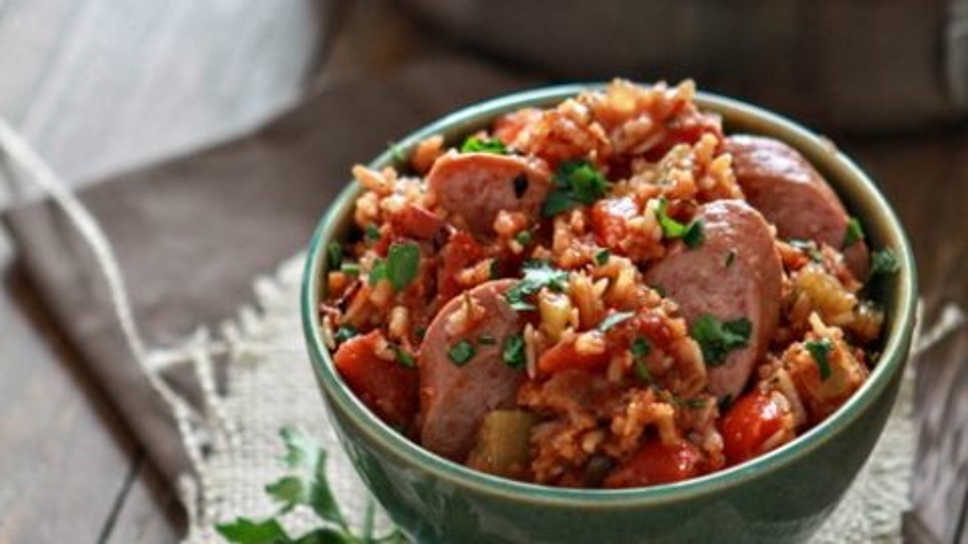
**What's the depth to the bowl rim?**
17.4 inches

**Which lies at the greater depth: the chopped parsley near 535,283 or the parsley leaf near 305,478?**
The parsley leaf

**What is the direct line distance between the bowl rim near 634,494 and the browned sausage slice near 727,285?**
2.0 inches

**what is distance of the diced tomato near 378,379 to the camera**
18.7 inches

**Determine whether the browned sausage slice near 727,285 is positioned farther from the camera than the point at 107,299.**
No

